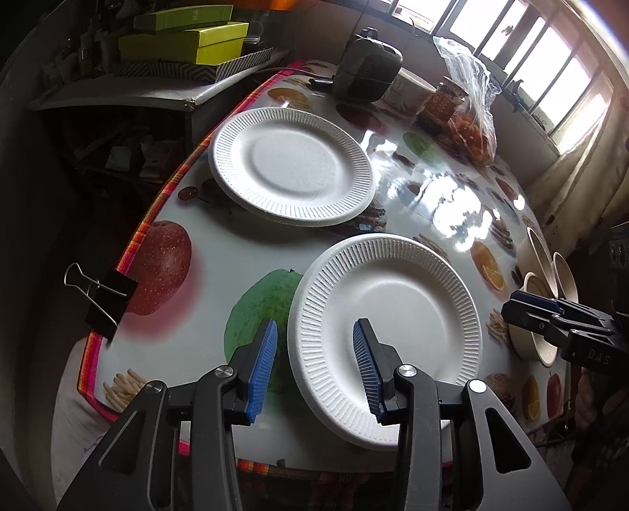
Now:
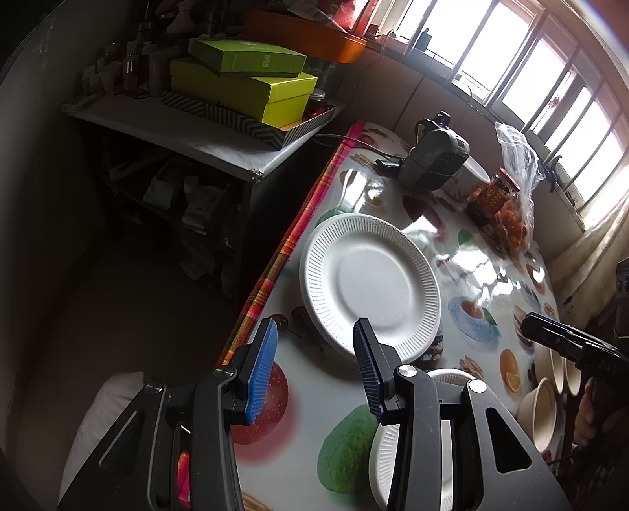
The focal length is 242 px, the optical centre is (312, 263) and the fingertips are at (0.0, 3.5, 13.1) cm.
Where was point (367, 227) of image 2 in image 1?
[285, 116]
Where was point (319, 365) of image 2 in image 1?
[227, 227]
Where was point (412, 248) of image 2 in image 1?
[337, 131]
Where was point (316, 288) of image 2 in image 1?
[224, 160]
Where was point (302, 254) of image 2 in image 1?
[213, 136]
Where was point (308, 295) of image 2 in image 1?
[217, 167]
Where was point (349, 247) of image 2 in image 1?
[265, 132]
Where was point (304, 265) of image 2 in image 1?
[212, 142]
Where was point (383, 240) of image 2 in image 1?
[305, 126]
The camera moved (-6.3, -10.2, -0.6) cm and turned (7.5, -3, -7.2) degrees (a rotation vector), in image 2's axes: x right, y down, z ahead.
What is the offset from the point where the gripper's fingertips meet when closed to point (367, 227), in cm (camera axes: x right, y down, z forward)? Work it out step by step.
In image 1: (285, 116)
Lens distortion: too large to triangulate
Estimated depth ~ 28.1 cm
Right of the camera ~ 6.5 cm
Down from the camera ~ -4.4 cm
From the fingertips = (right, down, depth) - fingertips = (6.5, -4.4, 28.1) - (0.0, 3.5, 13.1) = (6.5, -7.9, 15.0) cm
Between the fingers? no
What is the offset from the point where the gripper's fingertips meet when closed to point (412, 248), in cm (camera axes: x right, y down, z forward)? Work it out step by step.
In image 1: (337, 131)
Lens distortion: too large to triangulate
Estimated depth ~ 28.9 cm
Right of the camera ~ 12.7 cm
Down from the camera ~ -2.0 cm
From the fingertips = (right, down, depth) - fingertips = (12.7, -2.0, 28.9) - (0.0, 3.5, 13.1) = (12.7, -5.5, 15.8) cm
Between the fingers? no
